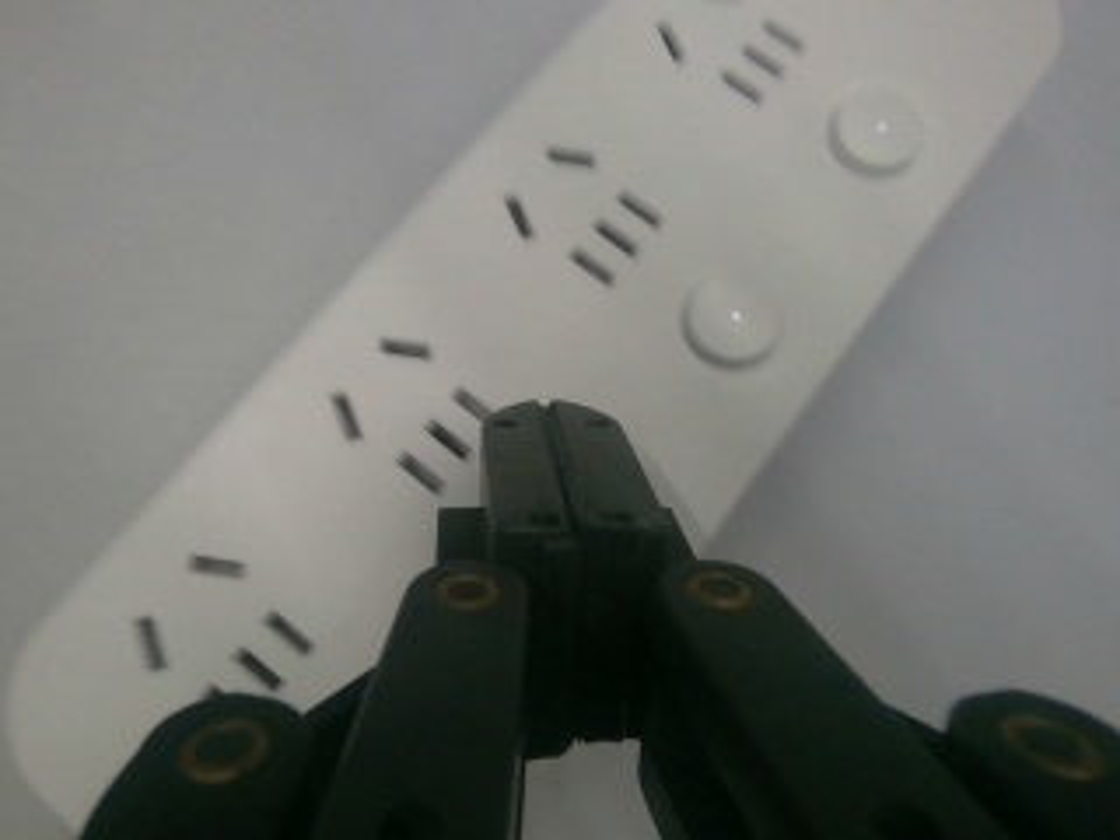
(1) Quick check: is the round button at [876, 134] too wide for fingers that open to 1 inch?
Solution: No.
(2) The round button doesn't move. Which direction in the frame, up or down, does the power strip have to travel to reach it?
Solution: Up.
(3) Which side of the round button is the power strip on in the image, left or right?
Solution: Left.
